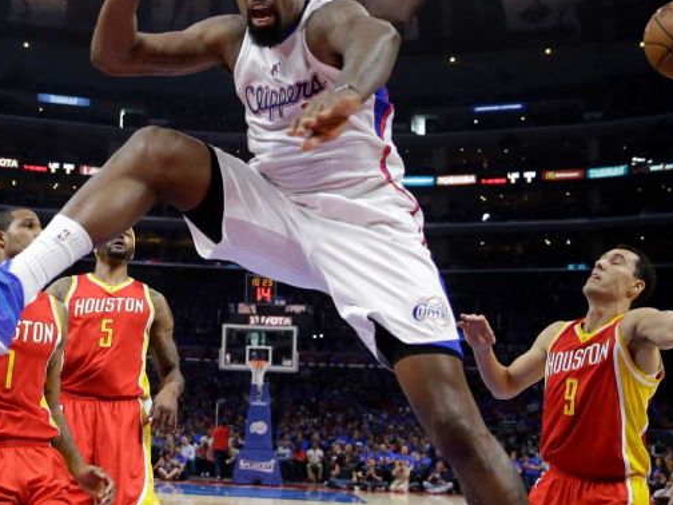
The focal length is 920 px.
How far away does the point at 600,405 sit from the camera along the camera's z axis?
4.29m

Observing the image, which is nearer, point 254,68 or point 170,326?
point 254,68

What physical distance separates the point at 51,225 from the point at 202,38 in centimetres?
105

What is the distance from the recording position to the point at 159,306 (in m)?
5.92

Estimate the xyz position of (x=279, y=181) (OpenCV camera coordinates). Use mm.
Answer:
(-193, -240, 3096)

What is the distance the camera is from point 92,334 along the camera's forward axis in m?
5.52

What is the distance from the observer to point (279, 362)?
2280 cm

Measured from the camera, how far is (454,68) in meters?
40.7

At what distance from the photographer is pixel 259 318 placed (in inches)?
886

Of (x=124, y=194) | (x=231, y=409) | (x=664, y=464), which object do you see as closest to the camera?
(x=124, y=194)

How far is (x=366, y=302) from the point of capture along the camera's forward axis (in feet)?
9.32

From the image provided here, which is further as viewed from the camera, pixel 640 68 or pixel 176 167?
pixel 640 68

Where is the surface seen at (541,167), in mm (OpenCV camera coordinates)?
(8469, -3511, 38893)

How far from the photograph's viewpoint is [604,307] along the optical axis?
460 centimetres

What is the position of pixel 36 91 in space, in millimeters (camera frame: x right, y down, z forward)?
(-13059, -7011, 39412)

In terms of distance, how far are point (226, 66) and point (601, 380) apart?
89.5 inches

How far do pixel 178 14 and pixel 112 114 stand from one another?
6449 mm

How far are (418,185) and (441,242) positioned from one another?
289cm

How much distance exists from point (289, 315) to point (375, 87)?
20.0m

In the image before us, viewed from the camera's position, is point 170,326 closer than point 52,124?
Yes

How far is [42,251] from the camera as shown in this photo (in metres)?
2.55

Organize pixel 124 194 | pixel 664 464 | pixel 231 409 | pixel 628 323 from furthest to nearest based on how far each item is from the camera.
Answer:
pixel 231 409 → pixel 664 464 → pixel 628 323 → pixel 124 194

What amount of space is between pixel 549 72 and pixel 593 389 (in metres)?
36.9
